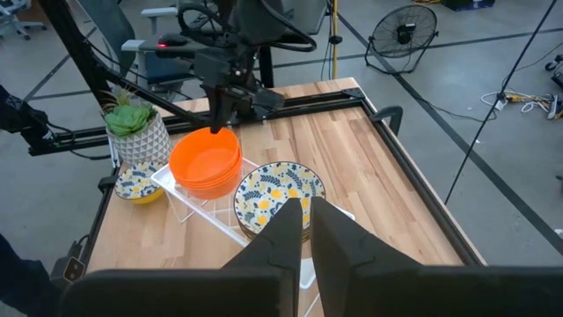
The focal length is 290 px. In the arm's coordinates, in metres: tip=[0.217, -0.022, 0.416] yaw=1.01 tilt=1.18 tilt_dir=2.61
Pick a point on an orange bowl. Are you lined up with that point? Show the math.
Orange bowl: at (206, 152)
Spot straight below the gripper: below the picture
Gap right in the picture: about -0.162 m
Gap up in the picture: about 0.329 m
Picture right, in the arm's axes = (cos(yaw), sin(yaw)) = (cos(1.01), sin(1.01)) = (0.532, 0.847)
Picture up, in the arm's axes = (-sin(yaw), cos(yaw)) = (-0.847, 0.532)
Move = gap right * picture right + gap up * picture up = -0.162 * (0.532, 0.847) + 0.329 * (-0.847, 0.532) = (-0.365, 0.038) m
Goal = tip + move = (0.217, -0.022) + (-0.365, 0.038) = (-0.148, 0.016) m
Distance to move = sqrt((-0.365)^2 + 0.038^2) = 0.367 m
Lined up (within 0.02 m)? 0.367 >= 0.02, so no
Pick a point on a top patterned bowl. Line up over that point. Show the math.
Top patterned bowl: at (282, 180)
Spot straight below the gripper: below the picture
Gap right in the picture: about -0.020 m
Gap up in the picture: about 0.227 m
Picture right, in the arm's axes = (cos(yaw), sin(yaw)) = (cos(1.01), sin(1.01)) = (0.532, 0.847)
Picture up, in the arm's axes = (-sin(yaw), cos(yaw)) = (-0.847, 0.532)
Move = gap right * picture right + gap up * picture up = -0.020 * (0.532, 0.847) + 0.227 * (-0.847, 0.532) = (-0.203, 0.104) m
Goal = tip + move = (0.217, -0.022) + (-0.203, 0.104) = (0.014, 0.082) m
Distance to move = sqrt((-0.203)^2 + 0.104^2) = 0.228 m
Already lined up (within 0.02 m)? 0.228 >= 0.02, so no
